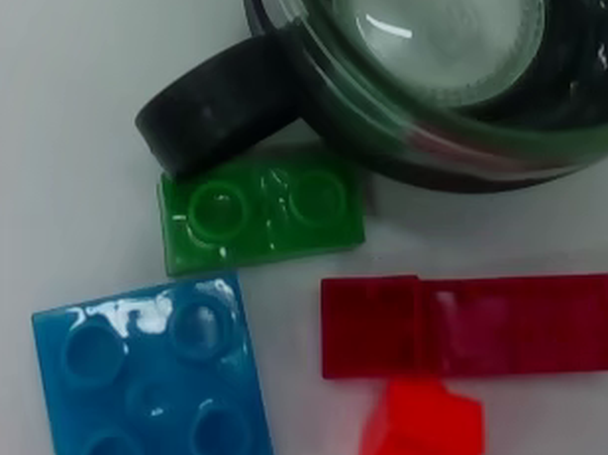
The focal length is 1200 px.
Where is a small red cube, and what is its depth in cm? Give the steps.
Pixel: (418, 440)
Opposite edges: (364, 424), (481, 453)
Apparent span = √((481 − 364)² + (453 − 424)²) = 121 px
Actual span ≈ 1.9 cm
Distance from the camera = focal length × actual span / apparent span = 1200 × 1.9 / 121 = 18.8 cm
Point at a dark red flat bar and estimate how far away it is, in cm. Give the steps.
Pixel: (468, 325)
Opposite edges: (469, 279), (470, 377)
Apparent span = √((470 − 469)² + (377 − 279)²) = 98 px
Actual span ≈ 1.6 cm
Distance from the camera = focal length × actual span / apparent span = 1200 × 1.6 / 98 = 19.6 cm
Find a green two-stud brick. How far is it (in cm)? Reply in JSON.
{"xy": [264, 210], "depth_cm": 19.4}
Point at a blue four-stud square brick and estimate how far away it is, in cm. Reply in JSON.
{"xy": [153, 394], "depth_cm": 18.4}
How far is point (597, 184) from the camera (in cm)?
21.4
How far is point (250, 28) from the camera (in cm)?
20.1
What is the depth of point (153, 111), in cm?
17.7
